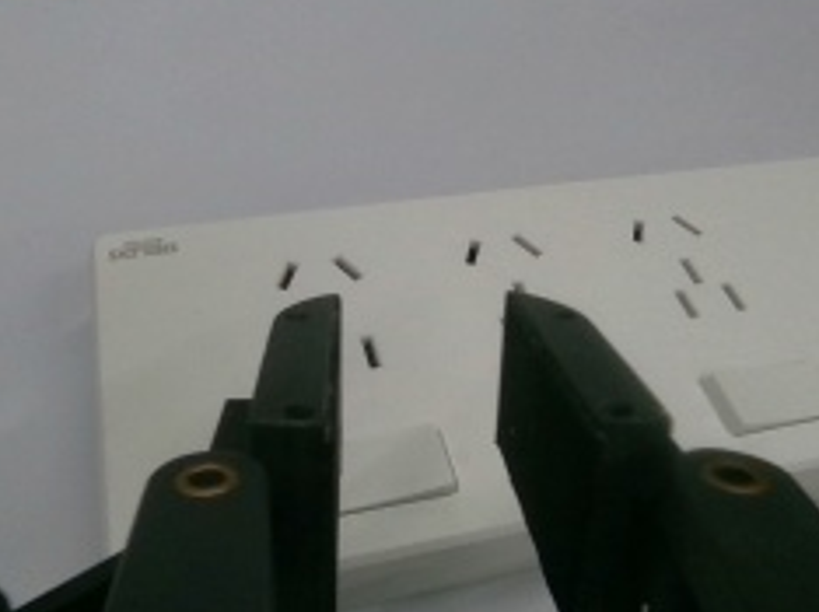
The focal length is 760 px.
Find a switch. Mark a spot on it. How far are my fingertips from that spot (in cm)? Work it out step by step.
Where the fingertips would meet: at (408, 365), depth ≈ 11.4 cm
Switch: at (771, 393), depth ≈ 15.9 cm
Ahead = object depth - fingertip depth = 15.9 - 11.4 = 4.5 cm
Right of the fingertips ≈ 8.0 cm
Down from the fingertips ≈ 0.9 cm
Total distance = √(ahead² + right² + down²) = √(4.5² + 8.0² + 0.9²) = 9.2 cm
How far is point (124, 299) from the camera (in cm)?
16.2
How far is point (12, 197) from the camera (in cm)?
21.2
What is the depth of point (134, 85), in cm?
24.6
